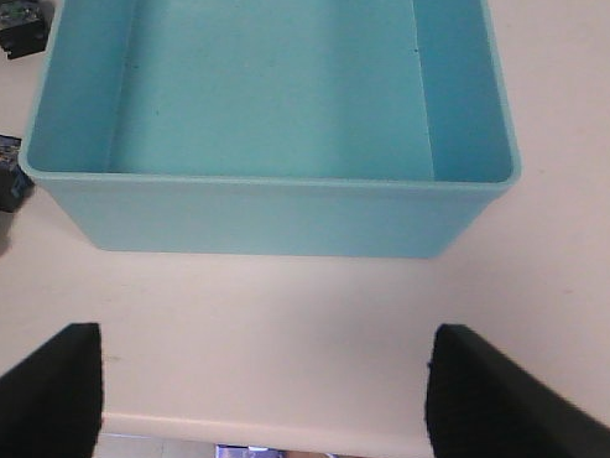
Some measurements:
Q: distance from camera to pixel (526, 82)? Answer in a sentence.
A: It's roughly 455 millimeters from the lens.
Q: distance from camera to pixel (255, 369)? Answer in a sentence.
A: It's roughly 346 millimeters from the lens.
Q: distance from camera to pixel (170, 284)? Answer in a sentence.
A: It's roughly 365 millimeters from the lens.
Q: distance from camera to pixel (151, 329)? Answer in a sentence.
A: It's roughly 351 millimeters from the lens.
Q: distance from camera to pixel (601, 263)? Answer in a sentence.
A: It's roughly 394 millimeters from the lens.
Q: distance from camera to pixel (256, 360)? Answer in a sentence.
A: It's roughly 348 millimeters from the lens.
